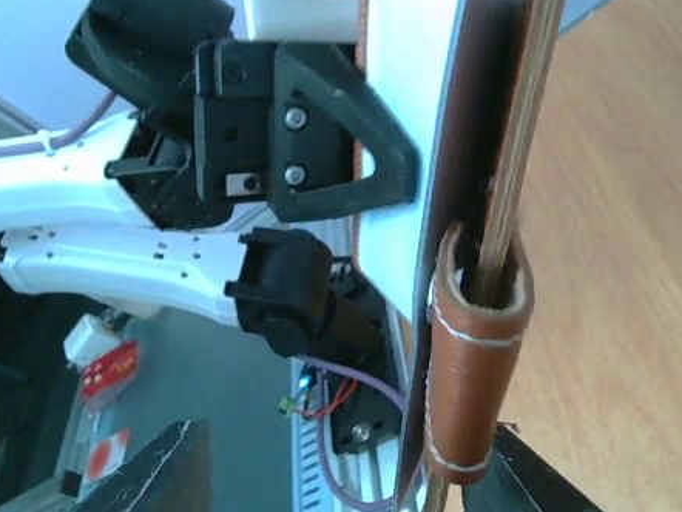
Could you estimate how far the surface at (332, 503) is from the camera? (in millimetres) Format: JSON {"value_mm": 497}
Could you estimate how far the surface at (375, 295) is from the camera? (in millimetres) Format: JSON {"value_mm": 577}
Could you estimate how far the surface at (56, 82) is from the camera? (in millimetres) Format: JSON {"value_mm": 686}
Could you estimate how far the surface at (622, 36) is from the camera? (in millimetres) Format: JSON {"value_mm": 548}
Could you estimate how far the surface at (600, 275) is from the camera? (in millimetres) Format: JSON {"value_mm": 442}
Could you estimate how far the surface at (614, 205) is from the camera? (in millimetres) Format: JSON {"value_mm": 463}
